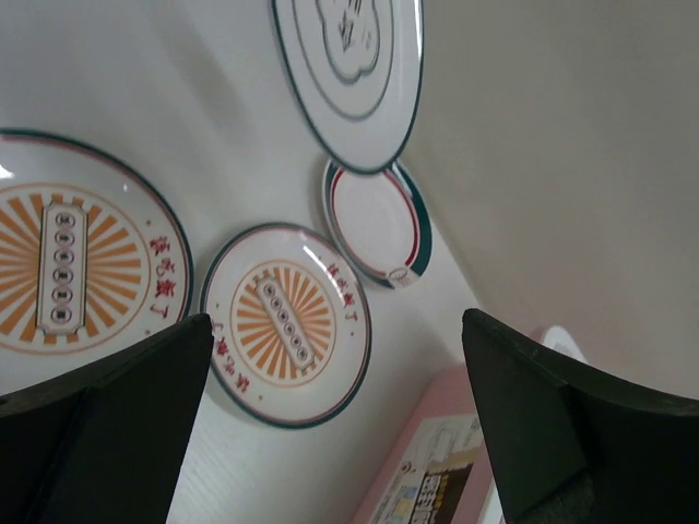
<question>How big is the sideways gap from the hand to the ringed plate at x=95, y=259, and which way?</question>
<answer>16.6 cm to the left, more or less.</answer>
<question>Quick one: depth of the ringed plate at x=95, y=259?</question>
<answer>Roughly 28.8 cm.</answer>
